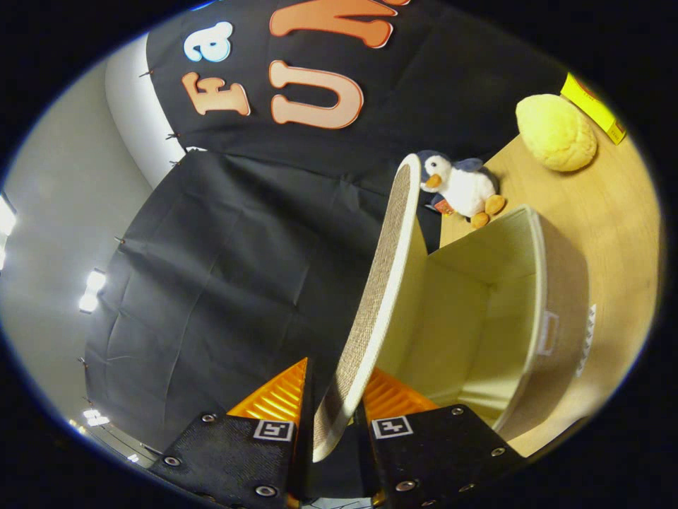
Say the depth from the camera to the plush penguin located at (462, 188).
41.8 cm, roughly.

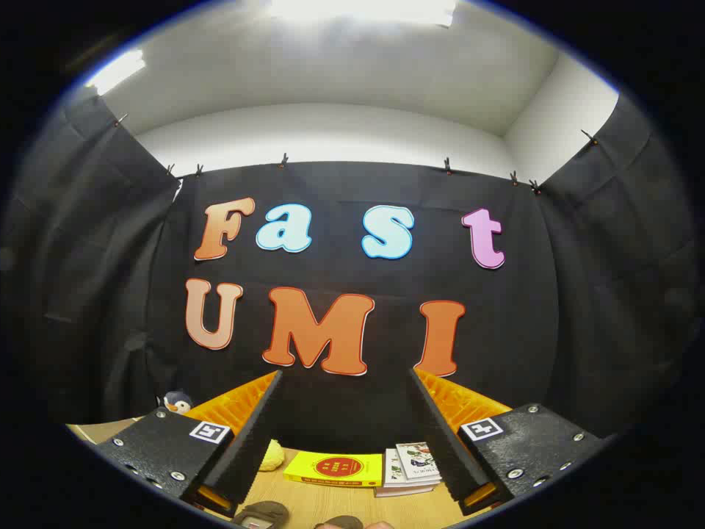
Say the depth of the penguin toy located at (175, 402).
45.2 cm, roughly.

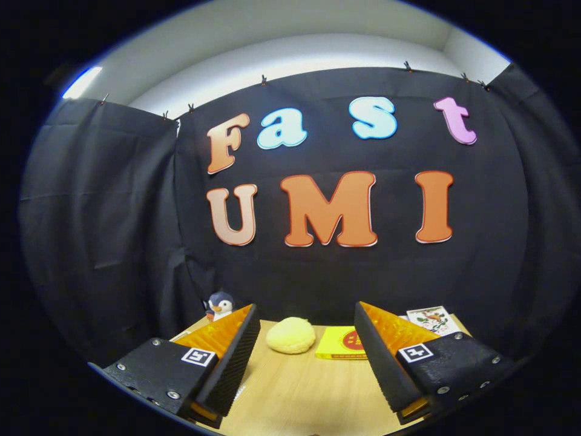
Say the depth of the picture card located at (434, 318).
44.3 cm, roughly.

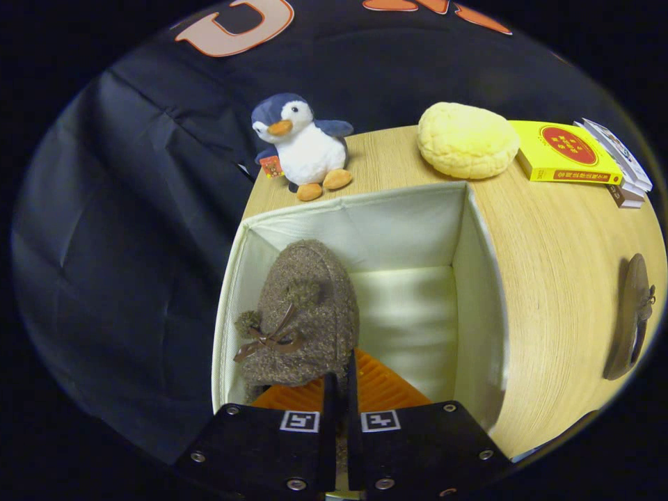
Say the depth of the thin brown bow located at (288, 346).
11.5 cm, roughly.

